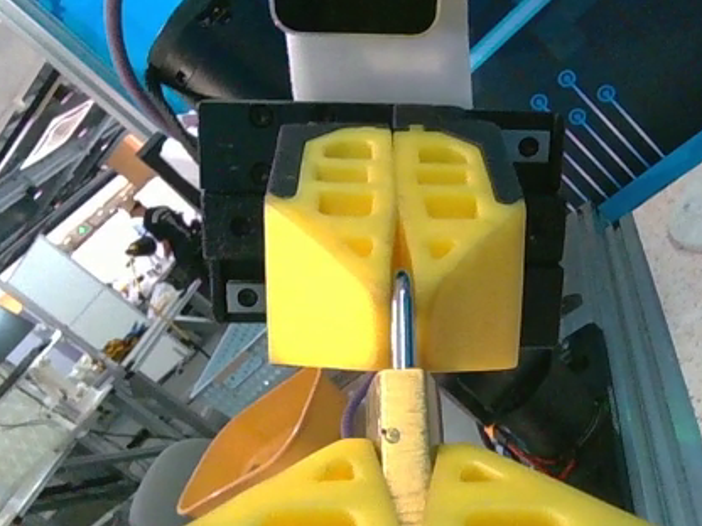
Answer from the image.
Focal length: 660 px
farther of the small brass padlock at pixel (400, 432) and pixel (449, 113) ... pixel (449, 113)
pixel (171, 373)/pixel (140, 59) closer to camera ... pixel (140, 59)
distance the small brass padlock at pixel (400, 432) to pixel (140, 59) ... 0.735 m
